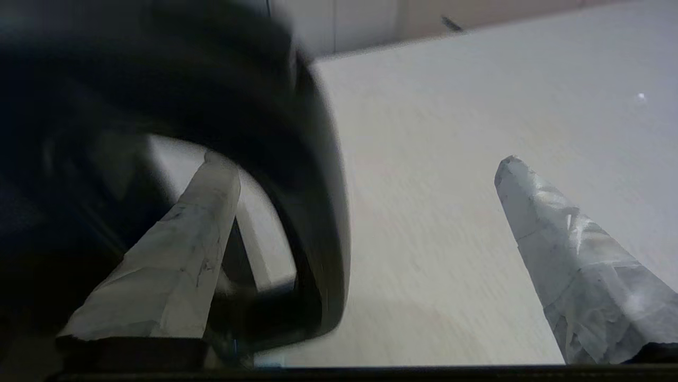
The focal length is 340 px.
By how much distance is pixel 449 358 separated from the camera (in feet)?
0.757

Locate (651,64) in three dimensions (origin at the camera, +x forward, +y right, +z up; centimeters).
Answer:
(49.2, 45.2, 18.6)

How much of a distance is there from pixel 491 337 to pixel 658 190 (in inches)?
9.92

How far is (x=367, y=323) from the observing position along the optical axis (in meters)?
0.246

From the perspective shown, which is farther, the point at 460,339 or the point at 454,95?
the point at 454,95

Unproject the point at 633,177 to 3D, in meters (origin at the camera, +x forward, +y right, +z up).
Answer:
(0.347, 0.302, 0.015)

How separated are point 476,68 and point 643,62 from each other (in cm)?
25.3

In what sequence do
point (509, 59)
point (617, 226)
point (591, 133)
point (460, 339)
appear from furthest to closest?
point (509, 59)
point (591, 133)
point (617, 226)
point (460, 339)

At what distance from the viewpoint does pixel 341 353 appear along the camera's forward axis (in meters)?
0.232

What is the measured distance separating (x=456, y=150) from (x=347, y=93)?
0.155 meters

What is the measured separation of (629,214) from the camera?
317mm

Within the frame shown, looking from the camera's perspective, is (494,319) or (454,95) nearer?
(494,319)

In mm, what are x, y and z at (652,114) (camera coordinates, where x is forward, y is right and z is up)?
(416, 385, 96)

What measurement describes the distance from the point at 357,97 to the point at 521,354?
318mm

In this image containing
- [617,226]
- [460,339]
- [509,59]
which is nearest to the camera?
[460,339]

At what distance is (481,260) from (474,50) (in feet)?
1.202

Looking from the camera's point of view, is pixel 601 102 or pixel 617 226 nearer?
pixel 617 226

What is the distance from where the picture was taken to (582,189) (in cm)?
33.6

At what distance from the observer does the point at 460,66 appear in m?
0.483

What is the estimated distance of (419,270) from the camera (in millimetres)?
276

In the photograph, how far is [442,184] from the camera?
33.7 centimetres

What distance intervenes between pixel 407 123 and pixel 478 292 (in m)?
0.208

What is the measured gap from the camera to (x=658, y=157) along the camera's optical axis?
0.367m
